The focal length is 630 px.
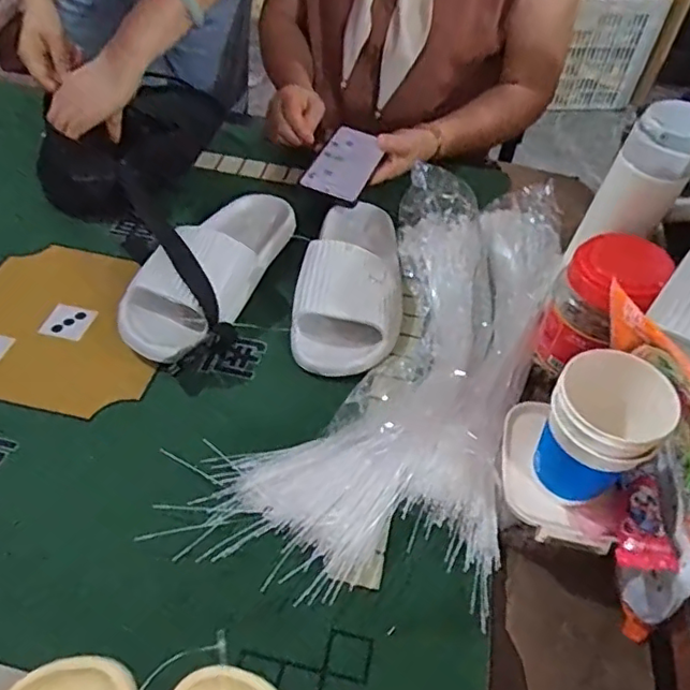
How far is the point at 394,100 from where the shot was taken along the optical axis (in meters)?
1.003

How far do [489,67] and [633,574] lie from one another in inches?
31.49

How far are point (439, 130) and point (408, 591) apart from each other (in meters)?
0.648

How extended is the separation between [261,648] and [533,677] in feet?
0.622

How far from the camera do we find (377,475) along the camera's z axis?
0.482 m

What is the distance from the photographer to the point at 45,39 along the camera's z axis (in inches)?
32.48

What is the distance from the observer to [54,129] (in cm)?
76.4

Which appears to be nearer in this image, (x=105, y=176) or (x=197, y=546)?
(x=197, y=546)

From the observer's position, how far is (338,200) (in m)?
0.780

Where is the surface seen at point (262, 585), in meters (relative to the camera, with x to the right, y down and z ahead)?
(-0.060, 0.174, 0.443)

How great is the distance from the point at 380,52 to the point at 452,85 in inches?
4.68

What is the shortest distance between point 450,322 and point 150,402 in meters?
0.300

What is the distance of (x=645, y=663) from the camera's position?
1.463ft

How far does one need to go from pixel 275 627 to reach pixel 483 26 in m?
0.841

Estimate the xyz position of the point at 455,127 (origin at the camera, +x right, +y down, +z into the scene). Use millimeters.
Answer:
(153, -302, 903)

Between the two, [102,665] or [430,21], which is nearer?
[102,665]

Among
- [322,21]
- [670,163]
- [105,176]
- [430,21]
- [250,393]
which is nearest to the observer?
[670,163]

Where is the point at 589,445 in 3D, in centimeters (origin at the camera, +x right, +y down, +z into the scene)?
(15.0, 6.3, 38.7)

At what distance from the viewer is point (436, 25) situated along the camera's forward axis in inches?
36.56

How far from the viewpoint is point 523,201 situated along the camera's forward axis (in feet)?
2.496

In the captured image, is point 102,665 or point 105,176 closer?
point 102,665

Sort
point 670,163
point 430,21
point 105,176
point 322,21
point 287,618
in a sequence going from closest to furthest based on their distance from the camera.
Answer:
point 287,618 → point 670,163 → point 105,176 → point 430,21 → point 322,21

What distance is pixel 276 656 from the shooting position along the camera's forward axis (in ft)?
1.370
